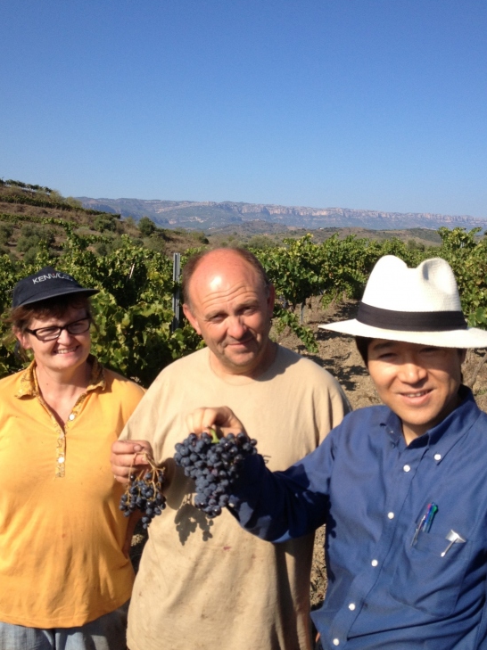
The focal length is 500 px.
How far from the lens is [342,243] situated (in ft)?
72.8

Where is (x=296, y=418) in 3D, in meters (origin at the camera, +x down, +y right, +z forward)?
(0.35, 0.20, 1.87)

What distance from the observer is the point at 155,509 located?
1695mm

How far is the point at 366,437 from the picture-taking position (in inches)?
63.7

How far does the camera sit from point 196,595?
1.86 metres

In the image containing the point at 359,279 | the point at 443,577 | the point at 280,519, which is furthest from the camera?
the point at 359,279

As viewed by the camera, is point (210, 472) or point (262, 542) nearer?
point (210, 472)

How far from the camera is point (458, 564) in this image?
1291 mm

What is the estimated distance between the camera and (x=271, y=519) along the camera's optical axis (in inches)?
61.7

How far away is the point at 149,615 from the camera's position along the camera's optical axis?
1.93 meters

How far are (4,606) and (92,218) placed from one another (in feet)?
190

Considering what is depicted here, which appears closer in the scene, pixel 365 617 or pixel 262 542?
pixel 365 617

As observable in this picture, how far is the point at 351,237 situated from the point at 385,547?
76.7ft

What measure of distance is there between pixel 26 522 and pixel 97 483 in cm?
32

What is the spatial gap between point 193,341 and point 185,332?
18 cm

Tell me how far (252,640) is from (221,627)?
12cm

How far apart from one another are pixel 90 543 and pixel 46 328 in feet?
2.99

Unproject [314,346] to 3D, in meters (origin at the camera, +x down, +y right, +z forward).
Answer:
(0.41, 1.35, 9.44)

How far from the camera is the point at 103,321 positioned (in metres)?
4.26

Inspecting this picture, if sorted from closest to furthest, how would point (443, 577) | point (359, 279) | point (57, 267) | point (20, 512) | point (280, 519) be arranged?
point (443, 577) → point (280, 519) → point (20, 512) → point (57, 267) → point (359, 279)

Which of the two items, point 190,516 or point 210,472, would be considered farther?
point 190,516

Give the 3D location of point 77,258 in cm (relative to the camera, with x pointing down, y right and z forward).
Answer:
(-142, -353, 1064)

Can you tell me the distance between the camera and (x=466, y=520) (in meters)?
1.29
